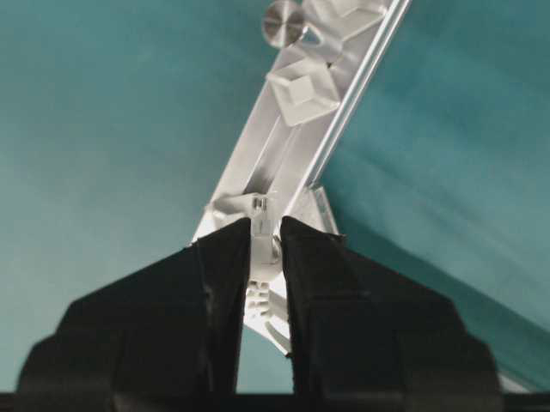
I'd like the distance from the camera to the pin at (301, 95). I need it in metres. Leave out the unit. 0.188
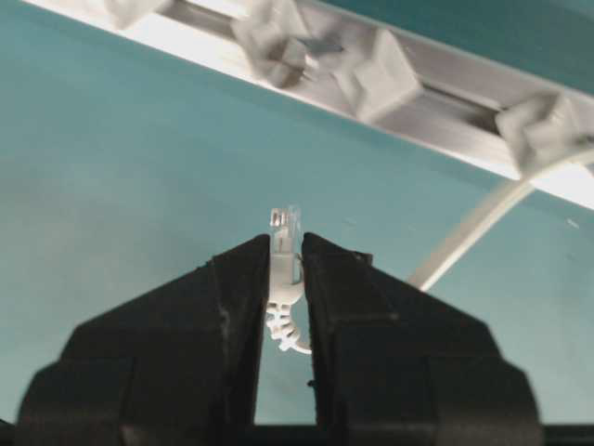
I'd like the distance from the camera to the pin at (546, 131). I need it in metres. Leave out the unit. 0.166
